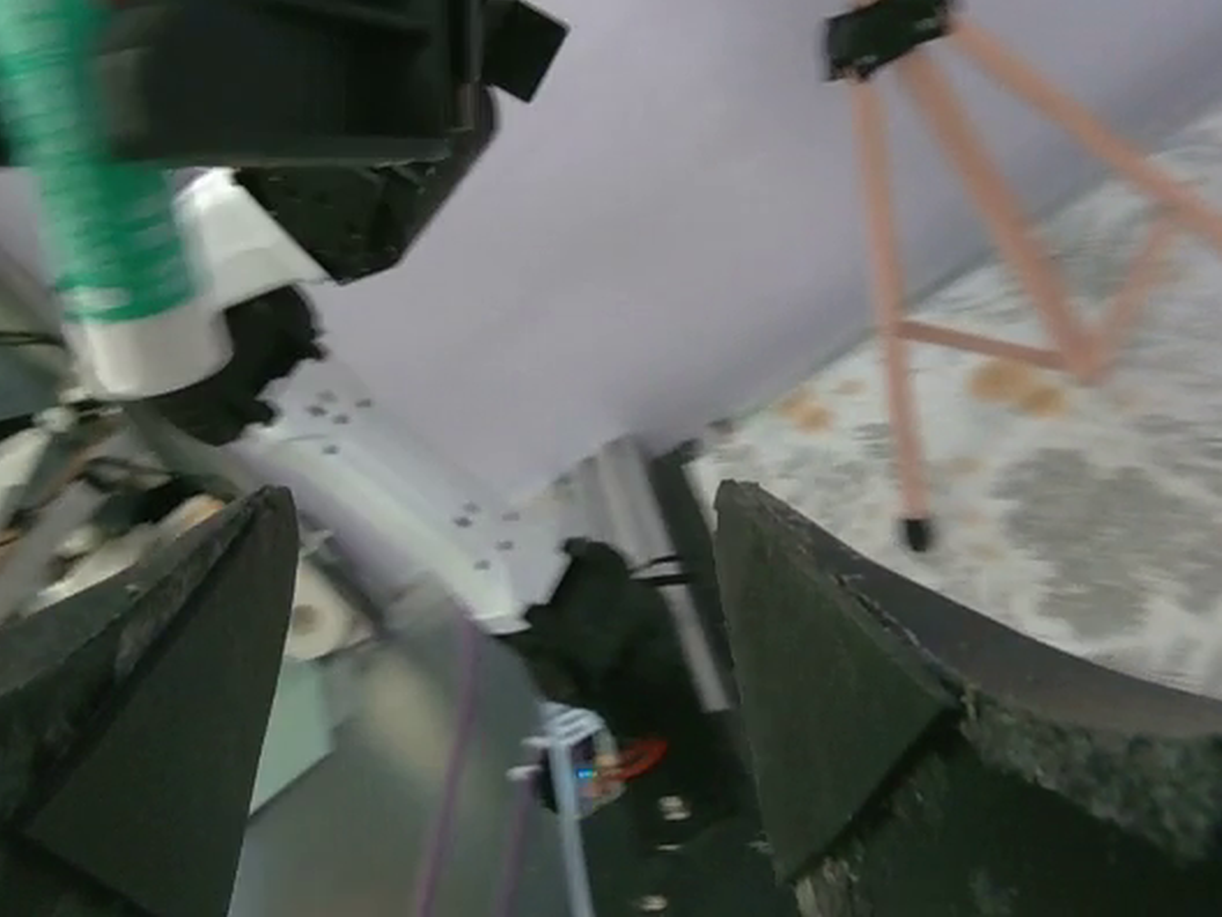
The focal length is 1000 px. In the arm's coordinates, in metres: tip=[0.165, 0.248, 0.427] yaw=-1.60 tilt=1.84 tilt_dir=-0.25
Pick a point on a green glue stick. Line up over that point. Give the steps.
Green glue stick: at (63, 107)
Spot straight below the gripper: (503, 495)
Error right in the image ≈ -0.008 m
Error up in the image ≈ 0.006 m
Image right, in the arm's axes = (cos(yaw), sin(yaw)) = (cos(-1.60), sin(-1.60)) = (-0.029, -1.000)
Image up, in the arm's axes = (-sin(yaw), cos(yaw)) = (1.000, -0.029)
Move = error right × image right + error up × image up = -0.008 × (-0.029, -1.000) + 0.006 × (1.000, -0.029) = (0.006, 0.008) m
New position = tip + move = (0.165, 0.248) + (0.006, 0.008) = (0.171, 0.256) m
Distance to move = √(0.006² + 0.008²) = 0.010 m
Lined up to begin with (within 0.02 m)? 0.010 < 0.02, so yes
